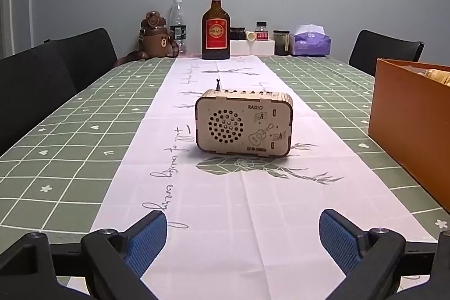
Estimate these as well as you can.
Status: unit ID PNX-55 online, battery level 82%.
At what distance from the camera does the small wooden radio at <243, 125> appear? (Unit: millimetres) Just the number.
382
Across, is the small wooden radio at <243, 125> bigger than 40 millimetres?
Yes.
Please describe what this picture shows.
A small wooden radio stands on a white runner on a long table, with a gripper in the foreground, an open box to the right, and bottles and jars at the far end.
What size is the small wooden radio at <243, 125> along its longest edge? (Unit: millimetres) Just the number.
115
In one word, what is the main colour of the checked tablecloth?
Green
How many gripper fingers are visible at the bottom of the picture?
Two fingers
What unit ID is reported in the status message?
The reported unit ID is PNX-55.
